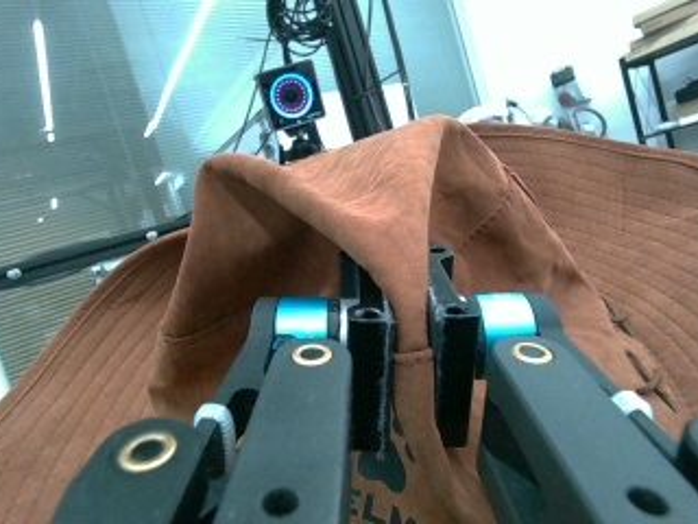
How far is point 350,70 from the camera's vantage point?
3.937ft

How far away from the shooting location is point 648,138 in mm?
2573

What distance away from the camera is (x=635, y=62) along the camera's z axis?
256.9 centimetres

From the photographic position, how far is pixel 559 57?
3071 millimetres

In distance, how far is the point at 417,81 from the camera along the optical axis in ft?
10.365

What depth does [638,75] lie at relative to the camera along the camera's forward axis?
2772 millimetres

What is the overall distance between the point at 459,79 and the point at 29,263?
3.119 meters

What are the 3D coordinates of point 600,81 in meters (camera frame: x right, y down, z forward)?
(1.550, -1.109, 2.919)

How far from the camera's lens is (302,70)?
3.402 ft

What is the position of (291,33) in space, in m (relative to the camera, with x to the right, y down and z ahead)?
(-0.142, -0.557, 1.152)

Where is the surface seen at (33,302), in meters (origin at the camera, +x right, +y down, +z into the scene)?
(-1.300, 0.166, 1.925)

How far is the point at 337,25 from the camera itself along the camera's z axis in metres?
1.169

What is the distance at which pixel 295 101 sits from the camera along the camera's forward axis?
3.466 ft
